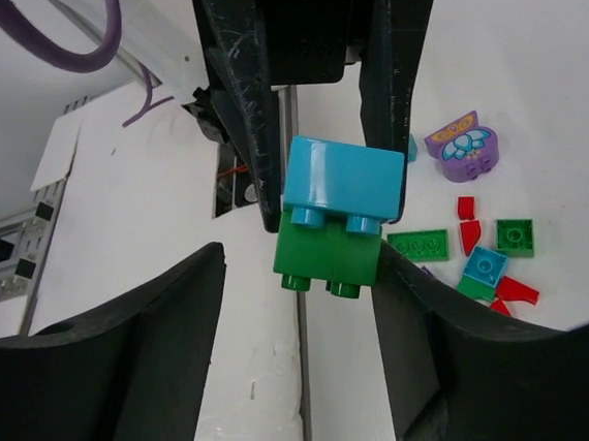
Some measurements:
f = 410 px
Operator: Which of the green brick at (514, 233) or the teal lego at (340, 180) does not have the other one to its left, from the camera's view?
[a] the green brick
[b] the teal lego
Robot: [b]
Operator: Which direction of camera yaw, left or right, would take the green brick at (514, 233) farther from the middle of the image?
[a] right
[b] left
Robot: [b]
